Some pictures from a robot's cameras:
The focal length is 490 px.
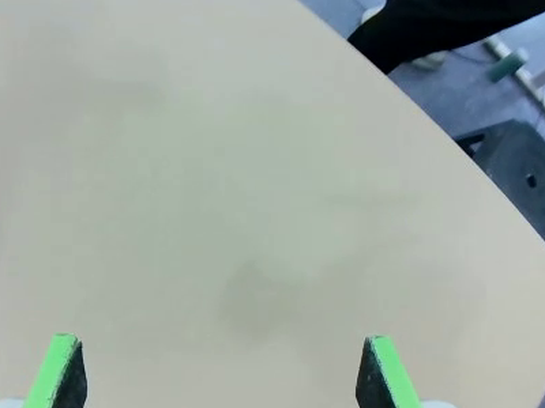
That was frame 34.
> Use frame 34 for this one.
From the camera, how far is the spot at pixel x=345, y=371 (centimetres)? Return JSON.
{"result_cm": 38.9}
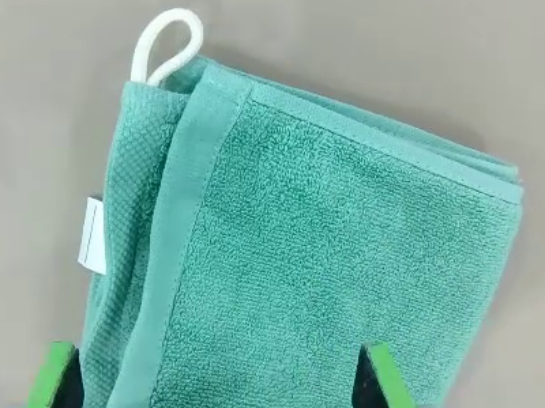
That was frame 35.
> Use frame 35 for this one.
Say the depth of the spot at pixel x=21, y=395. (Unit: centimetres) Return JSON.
{"result_cm": 22.8}
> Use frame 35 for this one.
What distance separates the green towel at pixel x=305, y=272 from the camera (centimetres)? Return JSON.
{"result_cm": 18.7}
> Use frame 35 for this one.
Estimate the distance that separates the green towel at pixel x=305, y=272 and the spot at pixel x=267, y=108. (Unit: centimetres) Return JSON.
{"result_cm": 6.4}
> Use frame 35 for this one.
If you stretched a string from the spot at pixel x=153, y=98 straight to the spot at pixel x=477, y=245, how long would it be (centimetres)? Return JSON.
{"result_cm": 14.1}
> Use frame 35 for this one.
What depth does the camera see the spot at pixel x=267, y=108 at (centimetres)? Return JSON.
{"result_cm": 16.9}
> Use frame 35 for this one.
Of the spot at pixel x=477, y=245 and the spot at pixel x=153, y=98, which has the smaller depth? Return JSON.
{"result": "spot at pixel x=153, y=98"}
